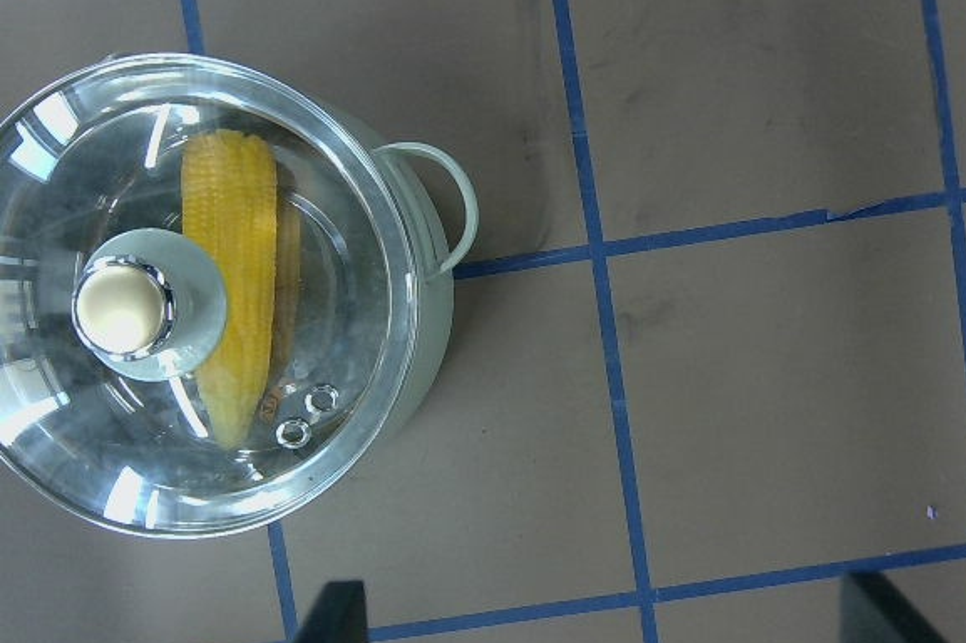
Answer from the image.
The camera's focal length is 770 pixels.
### In the direction the gripper is pointing, how far off is the corn @ x=228, y=166?
27.1 centimetres in the pointing direction.

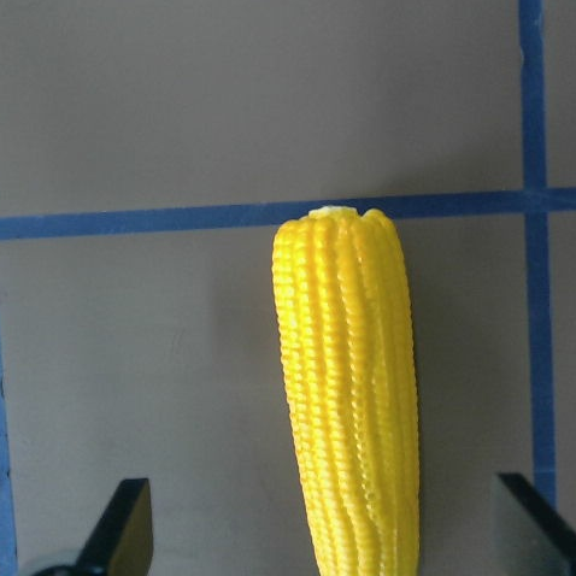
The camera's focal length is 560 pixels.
### In the direction the gripper is pointing, how far off is the corn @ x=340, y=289?
4.1 centimetres in the pointing direction.

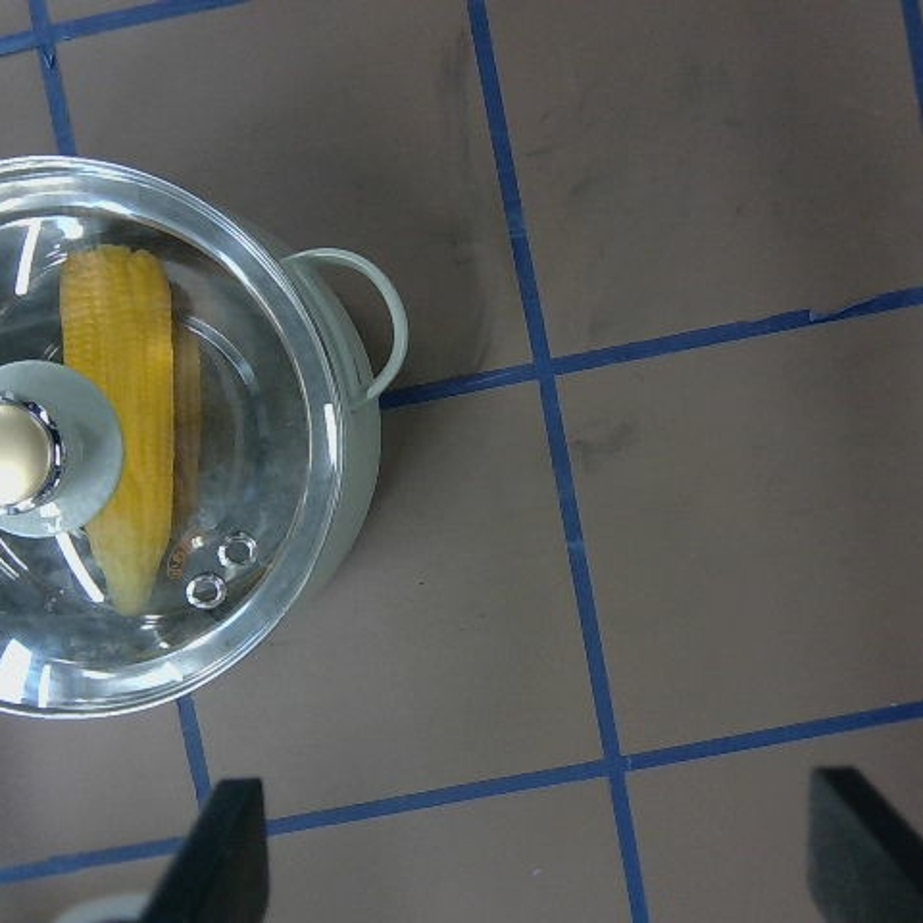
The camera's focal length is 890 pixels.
### In the direction the gripper is pointing, how far off is the corn @ x=116, y=308?
26.6 centimetres in the pointing direction.

